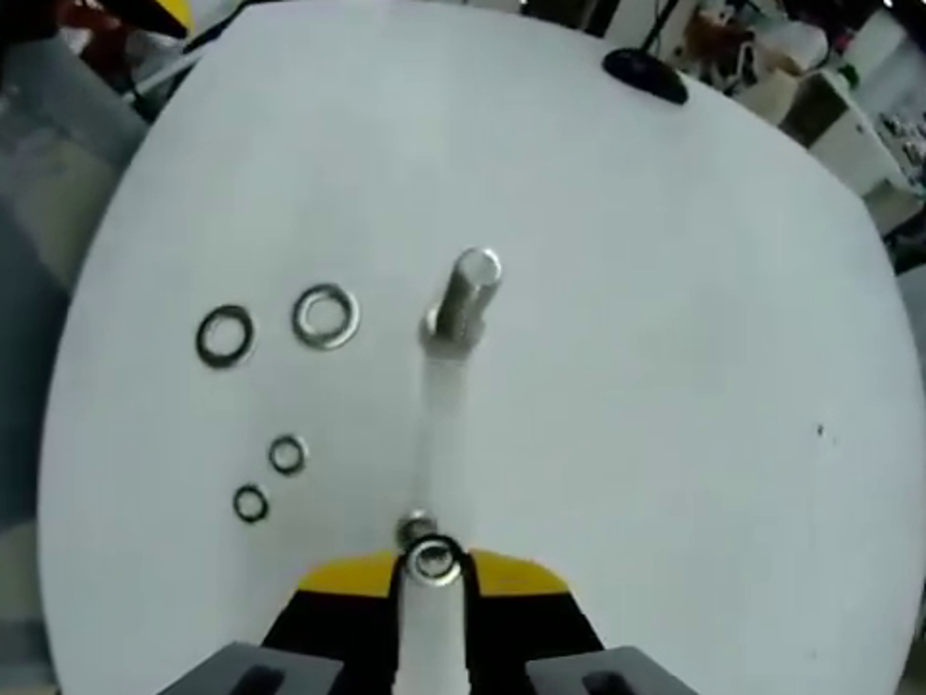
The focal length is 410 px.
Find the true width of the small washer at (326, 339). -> 3.5 cm
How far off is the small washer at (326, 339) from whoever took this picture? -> 20.4 cm
